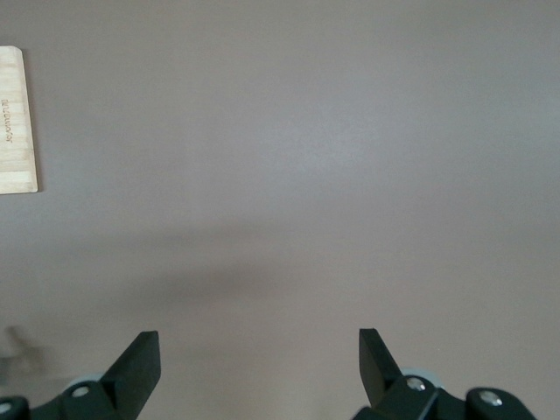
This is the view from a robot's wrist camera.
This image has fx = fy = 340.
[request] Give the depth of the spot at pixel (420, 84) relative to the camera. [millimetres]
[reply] The spot at pixel (420, 84) sits about 583 millimetres away.
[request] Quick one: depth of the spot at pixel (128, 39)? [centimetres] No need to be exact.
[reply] The camera is 56 centimetres from the spot at pixel (128, 39).
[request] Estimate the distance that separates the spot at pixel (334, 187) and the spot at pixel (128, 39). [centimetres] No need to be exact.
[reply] Straight line: 43 centimetres.
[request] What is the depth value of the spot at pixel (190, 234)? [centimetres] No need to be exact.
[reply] That's 60 centimetres.
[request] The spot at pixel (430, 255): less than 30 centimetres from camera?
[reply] no
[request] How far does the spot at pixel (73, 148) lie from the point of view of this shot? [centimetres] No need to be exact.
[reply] About 58 centimetres from the camera.
